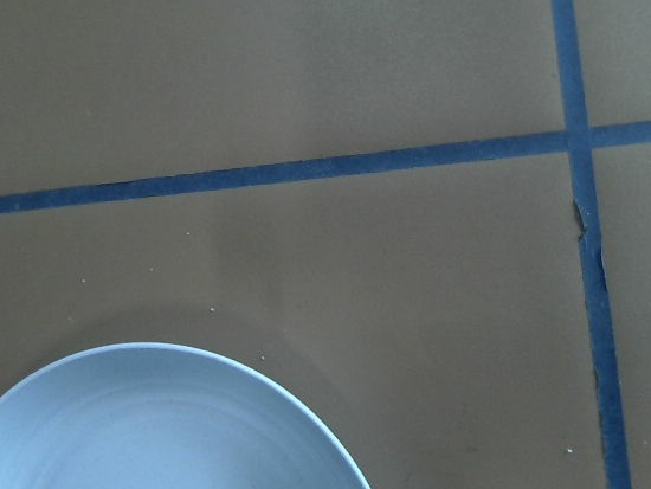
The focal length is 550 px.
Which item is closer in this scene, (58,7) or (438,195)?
(438,195)

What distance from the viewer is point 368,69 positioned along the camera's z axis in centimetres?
27.2

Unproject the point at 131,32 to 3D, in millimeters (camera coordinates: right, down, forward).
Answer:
(-103, -113, 293)

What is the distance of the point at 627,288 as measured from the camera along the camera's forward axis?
0.249 metres

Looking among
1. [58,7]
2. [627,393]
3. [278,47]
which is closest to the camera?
[627,393]

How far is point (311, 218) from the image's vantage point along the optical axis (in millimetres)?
272

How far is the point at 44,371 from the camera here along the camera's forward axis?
25.8 cm

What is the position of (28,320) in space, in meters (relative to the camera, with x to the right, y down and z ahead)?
(-0.158, 0.040, 0.293)

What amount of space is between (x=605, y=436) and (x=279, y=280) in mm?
167

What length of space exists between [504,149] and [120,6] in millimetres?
215

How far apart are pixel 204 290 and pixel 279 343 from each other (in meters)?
0.047

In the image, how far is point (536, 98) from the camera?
259 millimetres

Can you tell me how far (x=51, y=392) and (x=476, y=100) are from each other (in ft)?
0.814

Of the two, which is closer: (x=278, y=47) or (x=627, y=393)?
(x=627, y=393)

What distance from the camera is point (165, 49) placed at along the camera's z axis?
28.9cm

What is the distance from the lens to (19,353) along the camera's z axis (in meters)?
0.293

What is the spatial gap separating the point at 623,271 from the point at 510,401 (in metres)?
0.079

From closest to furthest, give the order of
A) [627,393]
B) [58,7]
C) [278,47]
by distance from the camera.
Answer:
[627,393] < [278,47] < [58,7]

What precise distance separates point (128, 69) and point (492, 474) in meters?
0.273

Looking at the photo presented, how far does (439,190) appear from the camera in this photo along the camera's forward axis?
264 mm

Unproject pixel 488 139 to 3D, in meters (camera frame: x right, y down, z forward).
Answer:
(0.078, -0.051, 0.262)

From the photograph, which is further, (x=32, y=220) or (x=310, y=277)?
(x=32, y=220)

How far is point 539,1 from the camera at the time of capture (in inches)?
10.31
